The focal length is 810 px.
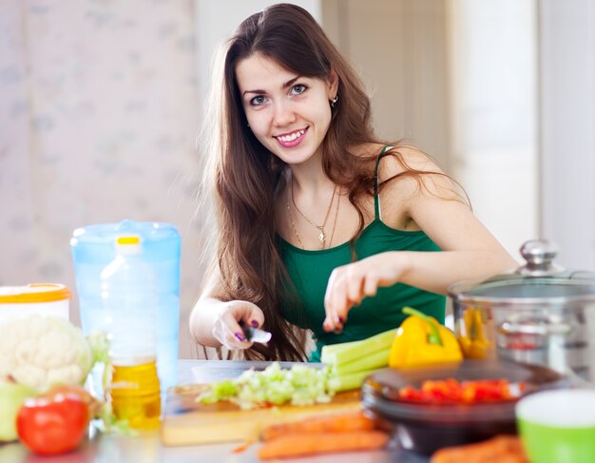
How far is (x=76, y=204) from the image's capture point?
3824 millimetres

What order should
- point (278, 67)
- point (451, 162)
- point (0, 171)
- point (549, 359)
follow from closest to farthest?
point (549, 359)
point (278, 67)
point (0, 171)
point (451, 162)

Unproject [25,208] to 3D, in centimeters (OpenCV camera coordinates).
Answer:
(-126, -11, 377)

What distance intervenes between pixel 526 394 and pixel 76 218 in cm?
314

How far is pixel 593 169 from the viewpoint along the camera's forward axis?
3883 millimetres

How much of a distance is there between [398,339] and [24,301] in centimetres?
63

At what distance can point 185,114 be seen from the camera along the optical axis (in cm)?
387

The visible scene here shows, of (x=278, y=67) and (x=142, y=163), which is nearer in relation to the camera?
(x=278, y=67)

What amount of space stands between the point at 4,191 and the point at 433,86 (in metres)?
2.33

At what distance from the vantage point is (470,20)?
4.43 meters

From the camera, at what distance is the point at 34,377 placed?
3.92ft

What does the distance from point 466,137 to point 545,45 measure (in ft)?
2.17

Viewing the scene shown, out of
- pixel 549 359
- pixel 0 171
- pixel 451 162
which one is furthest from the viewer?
pixel 451 162

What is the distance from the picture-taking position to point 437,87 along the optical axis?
452 cm

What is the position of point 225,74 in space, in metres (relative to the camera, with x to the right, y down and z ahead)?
(-0.17, -0.38, 1.97)

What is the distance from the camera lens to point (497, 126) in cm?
441

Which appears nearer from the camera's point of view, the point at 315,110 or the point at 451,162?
the point at 315,110

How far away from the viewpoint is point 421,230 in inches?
79.0

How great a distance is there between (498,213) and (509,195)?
14 cm

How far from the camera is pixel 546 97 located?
4148 millimetres

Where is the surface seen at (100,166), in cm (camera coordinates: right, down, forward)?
(-93, -30, 383)

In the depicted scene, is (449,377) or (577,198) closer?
(449,377)

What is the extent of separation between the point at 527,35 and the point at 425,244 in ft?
8.24
